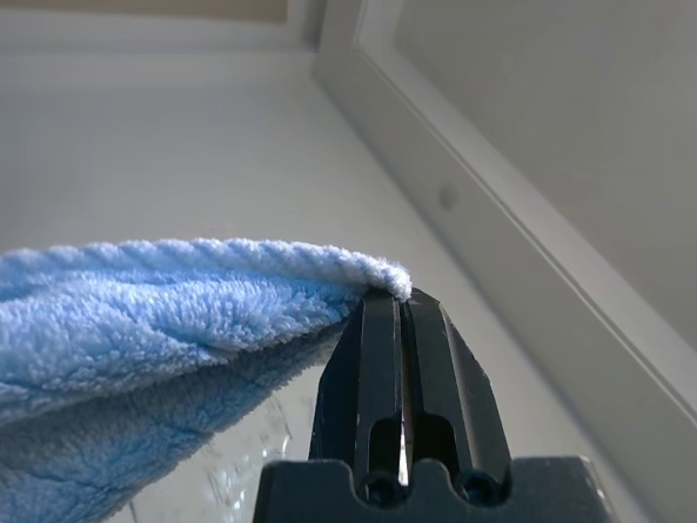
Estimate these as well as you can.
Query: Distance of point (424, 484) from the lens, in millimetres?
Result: 64 millimetres
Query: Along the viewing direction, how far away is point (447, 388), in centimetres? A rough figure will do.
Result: 9 centimetres
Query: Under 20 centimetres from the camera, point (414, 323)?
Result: yes
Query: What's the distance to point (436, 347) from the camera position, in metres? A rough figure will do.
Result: 0.10 metres
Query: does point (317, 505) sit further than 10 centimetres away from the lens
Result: no
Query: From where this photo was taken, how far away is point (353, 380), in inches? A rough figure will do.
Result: 3 inches
